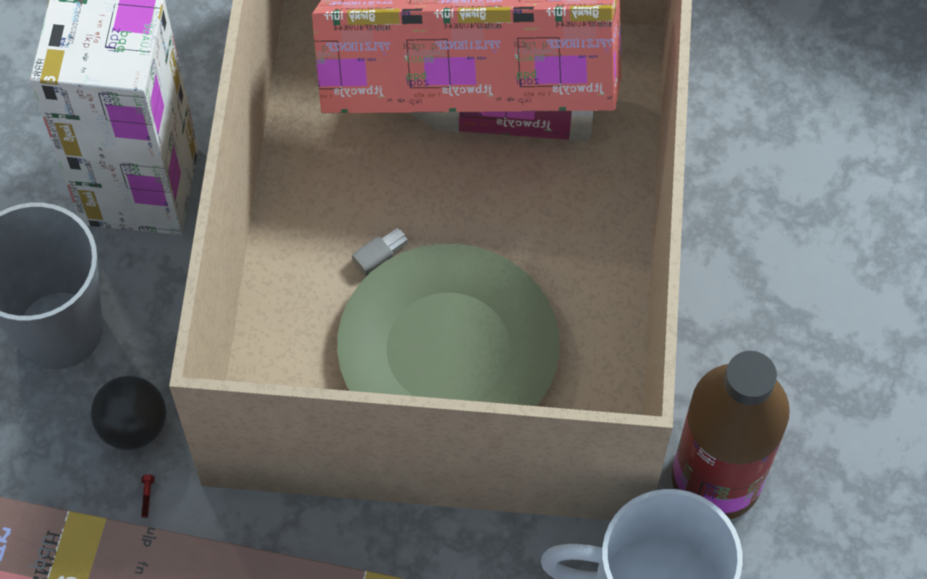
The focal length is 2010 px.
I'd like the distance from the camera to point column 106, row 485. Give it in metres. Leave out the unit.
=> 1.35
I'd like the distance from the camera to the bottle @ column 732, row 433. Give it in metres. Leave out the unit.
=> 1.22
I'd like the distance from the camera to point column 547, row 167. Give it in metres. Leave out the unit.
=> 1.46
